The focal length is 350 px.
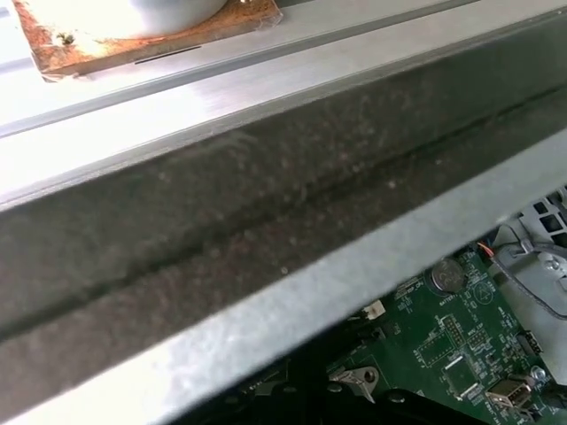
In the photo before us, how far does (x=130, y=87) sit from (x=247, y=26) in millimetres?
91

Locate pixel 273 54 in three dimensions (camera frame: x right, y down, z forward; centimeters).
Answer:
(-0.7, -11.4, 24.5)

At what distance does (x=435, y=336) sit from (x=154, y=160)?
19.6 cm

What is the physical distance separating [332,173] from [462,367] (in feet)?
0.649

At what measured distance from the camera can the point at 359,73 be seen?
25.3 cm

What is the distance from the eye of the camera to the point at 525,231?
0.240 m

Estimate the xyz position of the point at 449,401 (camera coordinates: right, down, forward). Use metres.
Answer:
(0.085, 0.095, 0.178)

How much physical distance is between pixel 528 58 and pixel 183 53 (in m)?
0.231

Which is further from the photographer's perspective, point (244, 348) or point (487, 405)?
point (487, 405)

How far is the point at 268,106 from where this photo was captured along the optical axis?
0.231 meters

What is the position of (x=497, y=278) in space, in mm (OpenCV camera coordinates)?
(137, 40, 223)

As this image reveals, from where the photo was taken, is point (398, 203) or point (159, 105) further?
point (159, 105)

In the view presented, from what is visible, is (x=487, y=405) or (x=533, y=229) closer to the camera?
(x=487, y=405)

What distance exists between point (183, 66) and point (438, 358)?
0.232 metres

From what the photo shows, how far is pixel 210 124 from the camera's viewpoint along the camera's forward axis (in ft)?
0.719

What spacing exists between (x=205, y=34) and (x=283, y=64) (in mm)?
56

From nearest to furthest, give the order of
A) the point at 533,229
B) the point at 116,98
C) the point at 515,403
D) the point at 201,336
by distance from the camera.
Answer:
the point at 201,336 → the point at 515,403 → the point at 116,98 → the point at 533,229

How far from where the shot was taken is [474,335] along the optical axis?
0.629 ft

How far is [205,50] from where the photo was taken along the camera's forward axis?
0.235 m

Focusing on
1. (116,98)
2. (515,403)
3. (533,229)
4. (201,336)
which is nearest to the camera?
(201,336)

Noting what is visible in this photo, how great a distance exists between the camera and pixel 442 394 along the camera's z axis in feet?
0.585

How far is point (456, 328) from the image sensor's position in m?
0.191

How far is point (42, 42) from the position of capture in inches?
8.01
